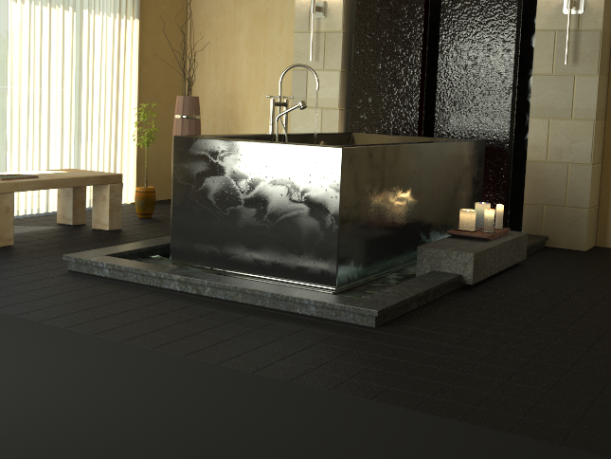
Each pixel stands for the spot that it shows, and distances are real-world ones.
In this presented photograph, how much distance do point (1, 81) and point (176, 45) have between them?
2053mm

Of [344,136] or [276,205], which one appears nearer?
[276,205]

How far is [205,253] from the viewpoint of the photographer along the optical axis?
4.60 metres

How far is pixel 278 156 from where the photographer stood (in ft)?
14.1

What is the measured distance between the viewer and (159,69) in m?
7.62

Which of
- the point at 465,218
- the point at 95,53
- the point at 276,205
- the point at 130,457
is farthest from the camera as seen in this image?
the point at 95,53

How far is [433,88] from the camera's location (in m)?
6.66

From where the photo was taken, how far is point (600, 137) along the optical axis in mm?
5941

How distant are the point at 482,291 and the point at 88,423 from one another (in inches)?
100

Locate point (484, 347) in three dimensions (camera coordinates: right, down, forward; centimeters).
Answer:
(73, 48, 344)

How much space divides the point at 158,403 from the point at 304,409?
461 millimetres

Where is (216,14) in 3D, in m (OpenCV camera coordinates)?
(-0.82, -1.98, 7.69)

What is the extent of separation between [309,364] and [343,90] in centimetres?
402

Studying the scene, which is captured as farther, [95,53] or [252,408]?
[95,53]

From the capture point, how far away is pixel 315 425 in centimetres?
256

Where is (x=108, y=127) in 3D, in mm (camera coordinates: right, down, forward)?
(-1673, -866, 7118)

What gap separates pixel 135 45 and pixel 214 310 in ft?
13.4

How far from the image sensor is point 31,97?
6378 millimetres

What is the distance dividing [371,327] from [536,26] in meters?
3.20

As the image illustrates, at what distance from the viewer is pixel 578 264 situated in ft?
17.7

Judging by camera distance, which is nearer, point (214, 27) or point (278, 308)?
point (278, 308)

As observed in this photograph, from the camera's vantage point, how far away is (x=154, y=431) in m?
2.46

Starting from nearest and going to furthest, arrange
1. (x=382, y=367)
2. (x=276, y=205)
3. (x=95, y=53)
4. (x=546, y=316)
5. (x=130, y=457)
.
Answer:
1. (x=130, y=457)
2. (x=382, y=367)
3. (x=546, y=316)
4. (x=276, y=205)
5. (x=95, y=53)
